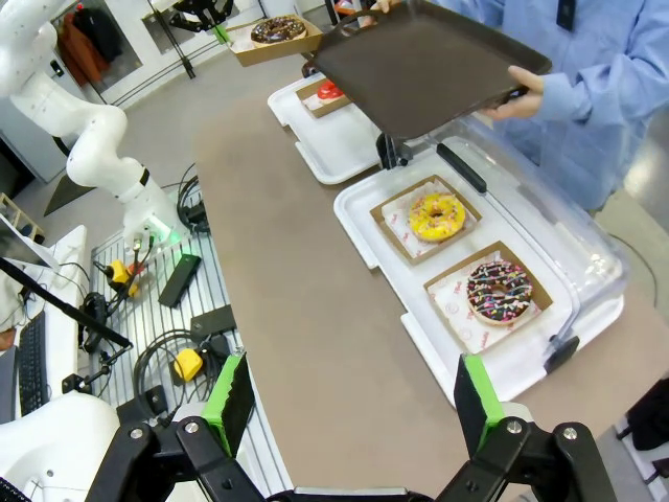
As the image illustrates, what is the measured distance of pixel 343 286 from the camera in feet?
2.01

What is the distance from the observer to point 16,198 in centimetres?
370.1

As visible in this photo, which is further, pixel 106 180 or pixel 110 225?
pixel 110 225

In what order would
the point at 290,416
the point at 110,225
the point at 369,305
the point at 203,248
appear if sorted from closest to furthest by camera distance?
the point at 290,416
the point at 369,305
the point at 203,248
the point at 110,225

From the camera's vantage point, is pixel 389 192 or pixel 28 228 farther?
pixel 28 228

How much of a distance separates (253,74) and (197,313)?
281.5cm

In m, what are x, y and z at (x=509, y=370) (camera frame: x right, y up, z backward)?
(0.226, -0.149, -0.457)

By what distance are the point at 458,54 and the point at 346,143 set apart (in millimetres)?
341

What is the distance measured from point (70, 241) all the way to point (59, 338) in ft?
1.30

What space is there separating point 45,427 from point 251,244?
1.629 feet

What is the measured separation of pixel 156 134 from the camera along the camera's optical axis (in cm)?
293.8

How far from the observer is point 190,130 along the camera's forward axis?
9.029ft

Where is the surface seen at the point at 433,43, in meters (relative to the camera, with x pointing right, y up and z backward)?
(0.153, 0.354, -0.541)

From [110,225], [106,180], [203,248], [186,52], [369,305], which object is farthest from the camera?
[186,52]

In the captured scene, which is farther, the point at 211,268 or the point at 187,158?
the point at 187,158

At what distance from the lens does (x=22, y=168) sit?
12.080 ft

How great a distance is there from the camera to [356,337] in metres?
0.56

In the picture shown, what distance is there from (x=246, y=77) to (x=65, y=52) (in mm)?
2142

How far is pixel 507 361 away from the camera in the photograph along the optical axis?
1.529 feet

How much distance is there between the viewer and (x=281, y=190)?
0.78 m

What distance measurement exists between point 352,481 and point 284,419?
0.14m

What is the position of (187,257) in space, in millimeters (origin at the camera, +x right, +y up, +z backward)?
(-398, 4, -940)

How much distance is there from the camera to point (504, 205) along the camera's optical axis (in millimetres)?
391
